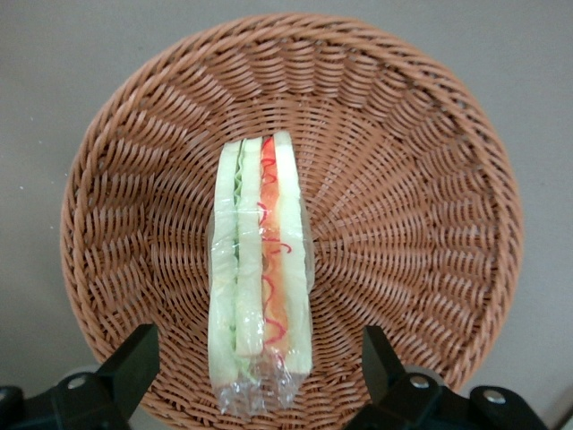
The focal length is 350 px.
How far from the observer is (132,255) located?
25.6 cm

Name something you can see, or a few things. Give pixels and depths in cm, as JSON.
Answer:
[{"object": "sandwich", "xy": [260, 279], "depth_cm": 16.9}]

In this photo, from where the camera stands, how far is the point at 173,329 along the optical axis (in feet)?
0.880

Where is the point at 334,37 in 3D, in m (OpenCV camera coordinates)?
(0.026, -0.104, 0.197)

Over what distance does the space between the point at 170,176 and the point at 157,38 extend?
3.89 inches

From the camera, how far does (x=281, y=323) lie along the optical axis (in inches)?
6.25

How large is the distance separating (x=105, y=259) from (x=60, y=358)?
0.123 m

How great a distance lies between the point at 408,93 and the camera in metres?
0.213

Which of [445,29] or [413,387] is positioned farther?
[445,29]

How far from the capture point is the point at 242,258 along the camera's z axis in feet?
0.577

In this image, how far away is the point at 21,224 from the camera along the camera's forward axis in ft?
0.881

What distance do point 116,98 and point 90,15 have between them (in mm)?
93

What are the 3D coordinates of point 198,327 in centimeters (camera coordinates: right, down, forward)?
(-7.1, 8.4, 27.1)

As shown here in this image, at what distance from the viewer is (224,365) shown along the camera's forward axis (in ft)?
0.501

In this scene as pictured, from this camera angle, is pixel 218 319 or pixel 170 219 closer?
pixel 218 319

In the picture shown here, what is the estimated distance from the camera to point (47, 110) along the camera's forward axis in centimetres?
25.4

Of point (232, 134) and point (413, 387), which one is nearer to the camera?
point (413, 387)

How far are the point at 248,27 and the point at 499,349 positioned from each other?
12.43 inches
